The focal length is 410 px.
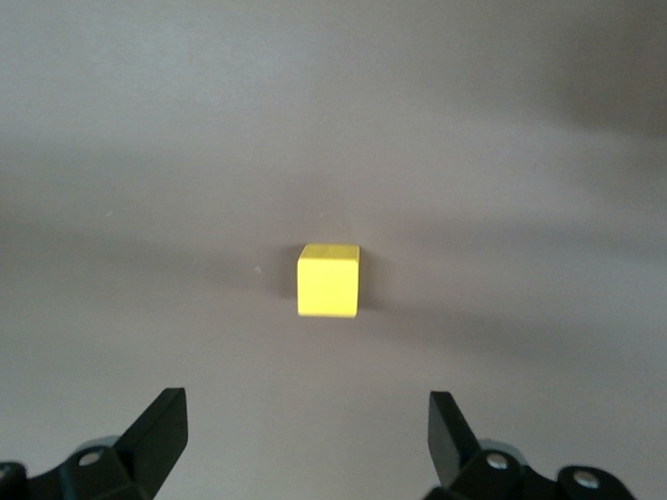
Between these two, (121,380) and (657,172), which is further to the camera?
(121,380)

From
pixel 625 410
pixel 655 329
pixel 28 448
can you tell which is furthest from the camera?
pixel 28 448

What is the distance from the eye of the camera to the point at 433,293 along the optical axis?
38.6 cm

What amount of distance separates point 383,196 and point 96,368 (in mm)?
350

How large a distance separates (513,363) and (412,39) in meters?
0.31

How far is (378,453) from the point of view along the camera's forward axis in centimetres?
44.0

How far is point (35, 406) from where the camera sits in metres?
0.46

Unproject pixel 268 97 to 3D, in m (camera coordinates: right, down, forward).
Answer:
(-0.055, -0.129, 0.350)

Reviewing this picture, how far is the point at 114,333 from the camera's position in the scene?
42.4 centimetres

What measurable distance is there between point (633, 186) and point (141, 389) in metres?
0.51

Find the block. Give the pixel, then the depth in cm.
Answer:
(327, 279), 34.0 cm

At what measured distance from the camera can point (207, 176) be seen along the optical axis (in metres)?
0.37

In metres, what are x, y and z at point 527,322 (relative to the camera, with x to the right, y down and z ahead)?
(0.184, 0.069, 0.386)

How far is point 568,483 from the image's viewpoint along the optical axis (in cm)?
9.4

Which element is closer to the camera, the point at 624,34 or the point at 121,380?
the point at 624,34

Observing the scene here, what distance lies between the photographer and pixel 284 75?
0.34 m

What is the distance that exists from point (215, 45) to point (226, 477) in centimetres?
44.5

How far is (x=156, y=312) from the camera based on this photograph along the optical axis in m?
0.41
